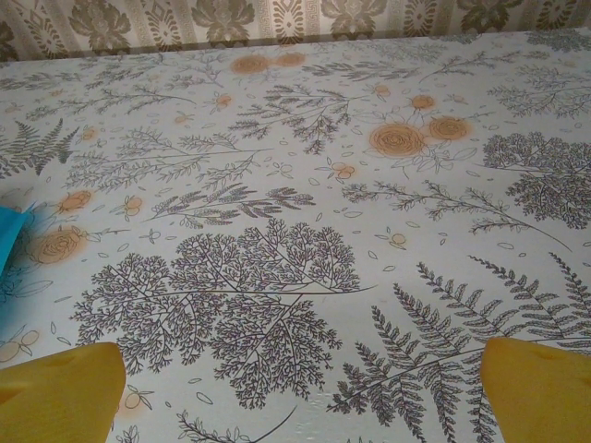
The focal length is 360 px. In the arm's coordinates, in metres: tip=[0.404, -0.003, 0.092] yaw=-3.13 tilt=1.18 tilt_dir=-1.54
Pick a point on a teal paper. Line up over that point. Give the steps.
Teal paper: pixel (13, 221)
Where the gripper would land: (315, 430)
Gap right in the picture ≈ -0.185 m
Gap up in the picture ≈ 0.119 m
Picture right, in the arm's axes = (cos(yaw), sin(yaw)) = (cos(-3.13), sin(-3.13)) = (-1.000, -0.012)
Picture up, in the arm's axes = (-sin(yaw), cos(yaw)) = (0.012, -1.000)
Move = gap right · picture right + gap up · picture up = -0.185 · (-1.000, -0.012) + 0.119 · (0.012, -1.000) = (0.186, -0.117) m
Target = tip + move = (0.404, -0.003) + (0.186, -0.117) = (0.590, -0.120) m
Length of the move = √(0.186² + (-0.117)²) = 0.220 m
Lined up already (within 0.02 m)? 0.220 ≥ 0.02, so no
